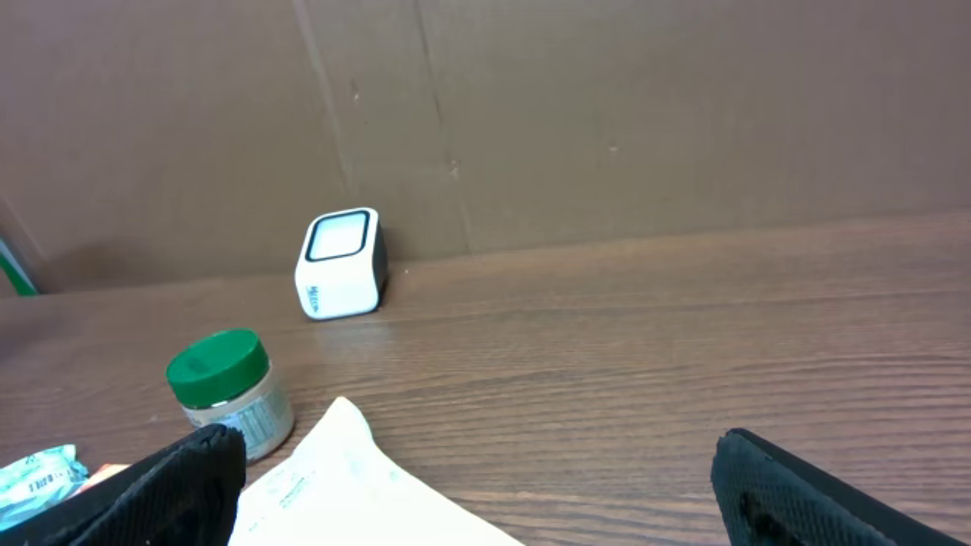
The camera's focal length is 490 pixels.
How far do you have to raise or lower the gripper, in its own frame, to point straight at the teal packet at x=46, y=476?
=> Down 21.7 cm
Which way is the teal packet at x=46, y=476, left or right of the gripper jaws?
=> Left
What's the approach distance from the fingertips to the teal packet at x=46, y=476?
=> 19.1 cm
